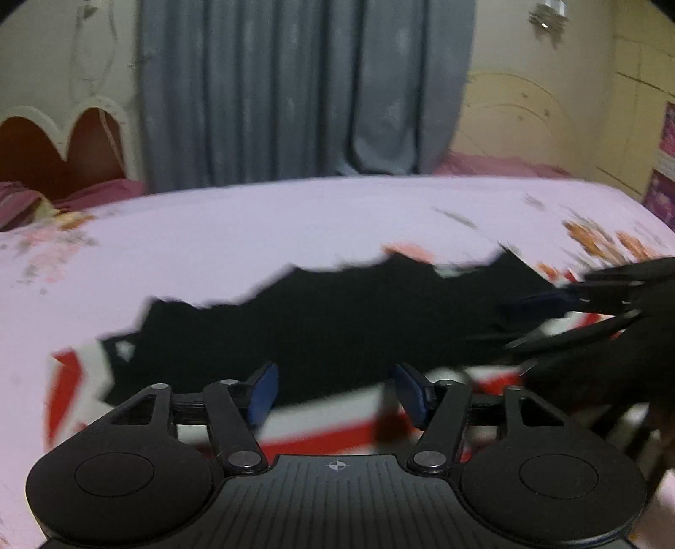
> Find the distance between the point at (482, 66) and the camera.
128.4 cm.
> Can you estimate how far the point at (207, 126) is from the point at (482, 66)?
148.0 cm.
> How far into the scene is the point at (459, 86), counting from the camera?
125.1 cm.
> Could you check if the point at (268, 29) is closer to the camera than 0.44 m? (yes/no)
No.
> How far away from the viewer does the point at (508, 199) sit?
47.1 cm.
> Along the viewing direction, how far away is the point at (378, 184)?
45.3 cm.
